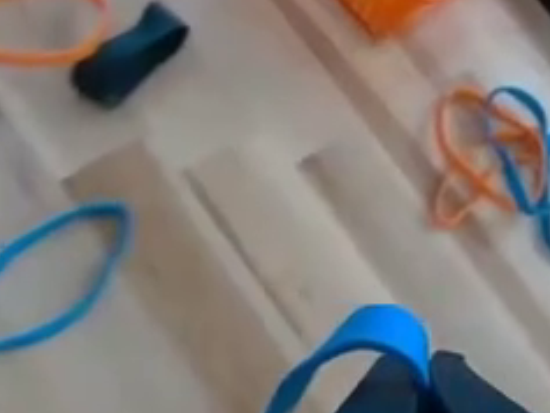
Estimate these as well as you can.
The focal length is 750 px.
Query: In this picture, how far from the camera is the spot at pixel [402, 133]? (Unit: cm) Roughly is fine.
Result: 36
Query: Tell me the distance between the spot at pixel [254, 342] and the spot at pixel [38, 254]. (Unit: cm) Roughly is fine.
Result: 9
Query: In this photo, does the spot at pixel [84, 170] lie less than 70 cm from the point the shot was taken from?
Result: Yes
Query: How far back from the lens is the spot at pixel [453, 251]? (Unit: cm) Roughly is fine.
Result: 35
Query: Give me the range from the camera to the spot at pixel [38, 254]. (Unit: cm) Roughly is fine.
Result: 30
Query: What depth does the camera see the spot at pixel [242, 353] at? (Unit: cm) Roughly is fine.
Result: 31
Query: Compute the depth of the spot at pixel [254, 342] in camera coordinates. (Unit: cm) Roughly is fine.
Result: 31
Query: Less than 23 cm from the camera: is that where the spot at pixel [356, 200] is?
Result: No
